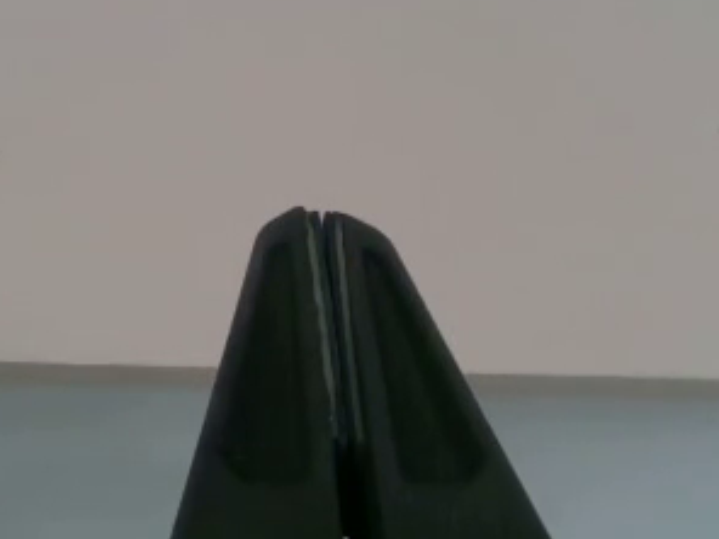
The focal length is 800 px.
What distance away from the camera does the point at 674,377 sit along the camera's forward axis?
33.3cm

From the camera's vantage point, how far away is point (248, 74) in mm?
408

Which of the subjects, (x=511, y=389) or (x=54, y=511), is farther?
(x=54, y=511)

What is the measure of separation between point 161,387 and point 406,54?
0.22 meters

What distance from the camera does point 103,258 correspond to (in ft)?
1.07

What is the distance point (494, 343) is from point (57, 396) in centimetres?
19.4

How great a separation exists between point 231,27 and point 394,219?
161 mm

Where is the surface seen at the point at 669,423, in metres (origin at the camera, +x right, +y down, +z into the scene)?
(0.131, 0.066, 0.360)

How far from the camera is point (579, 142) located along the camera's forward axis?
15.56 inches

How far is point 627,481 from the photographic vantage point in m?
0.41

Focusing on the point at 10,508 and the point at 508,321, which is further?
the point at 10,508

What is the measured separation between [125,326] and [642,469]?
0.25 m

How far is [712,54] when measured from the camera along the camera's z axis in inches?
17.51

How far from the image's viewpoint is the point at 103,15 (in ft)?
1.42

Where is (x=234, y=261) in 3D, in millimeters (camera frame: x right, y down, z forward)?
(-54, -4, 331)

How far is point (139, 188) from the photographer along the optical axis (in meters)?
0.35

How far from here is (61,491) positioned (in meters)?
0.44

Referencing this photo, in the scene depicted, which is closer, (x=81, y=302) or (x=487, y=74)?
(x=81, y=302)

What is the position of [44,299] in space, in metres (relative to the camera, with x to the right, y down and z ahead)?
(-0.133, 0.013, 0.321)

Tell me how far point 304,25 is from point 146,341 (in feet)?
0.70

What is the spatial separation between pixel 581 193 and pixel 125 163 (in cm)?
21.0
